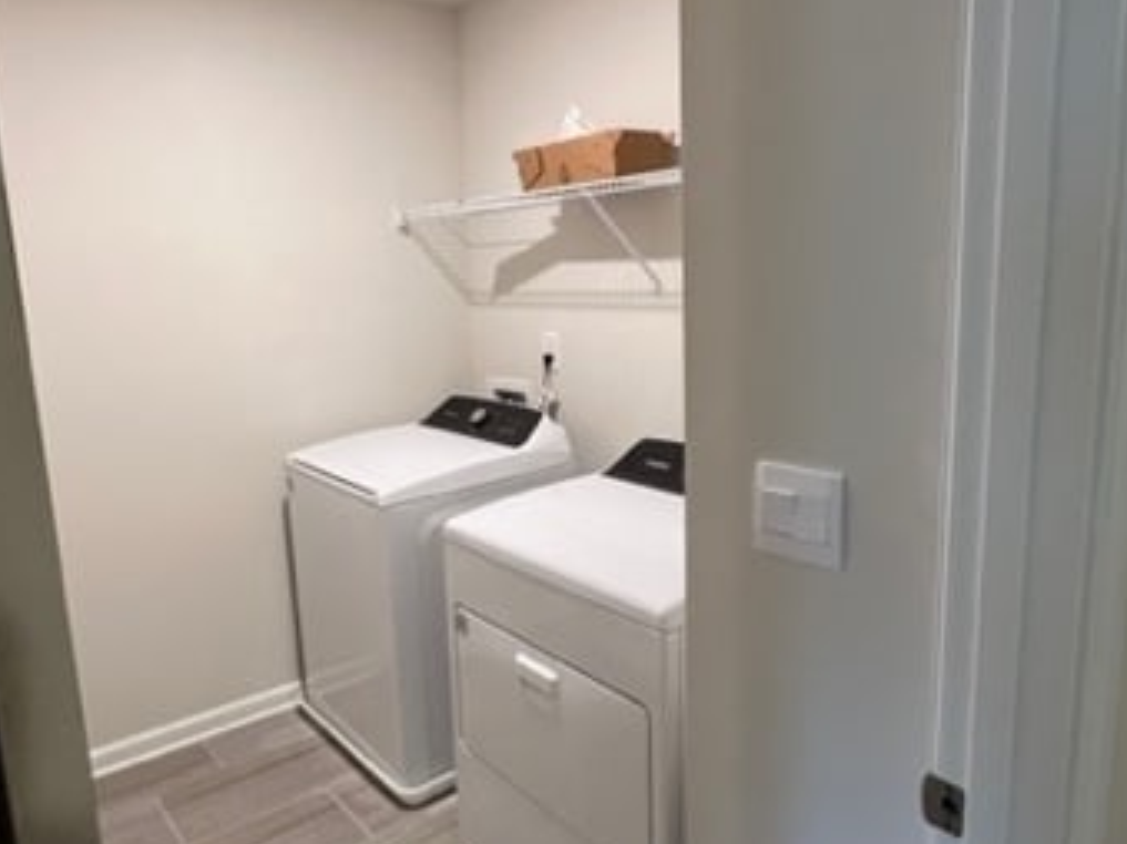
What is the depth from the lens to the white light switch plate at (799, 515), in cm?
111.3
